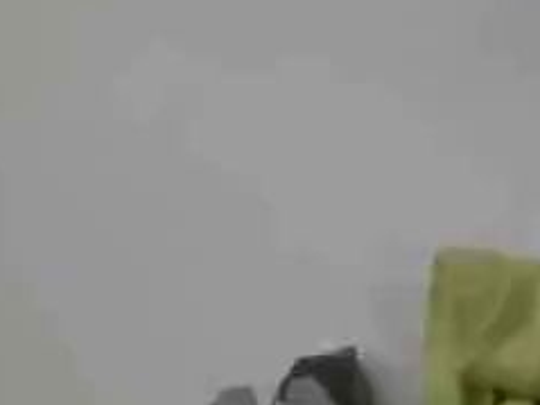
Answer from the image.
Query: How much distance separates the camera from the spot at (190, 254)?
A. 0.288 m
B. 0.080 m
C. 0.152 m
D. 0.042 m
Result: A
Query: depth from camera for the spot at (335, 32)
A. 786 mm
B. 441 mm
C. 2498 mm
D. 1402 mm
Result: B
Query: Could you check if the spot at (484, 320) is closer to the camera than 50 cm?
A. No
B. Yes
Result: B
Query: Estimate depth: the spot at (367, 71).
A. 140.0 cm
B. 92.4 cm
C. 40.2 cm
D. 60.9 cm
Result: C
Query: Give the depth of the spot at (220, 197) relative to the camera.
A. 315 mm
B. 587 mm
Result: A
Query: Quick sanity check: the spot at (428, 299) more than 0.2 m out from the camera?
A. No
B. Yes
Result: B
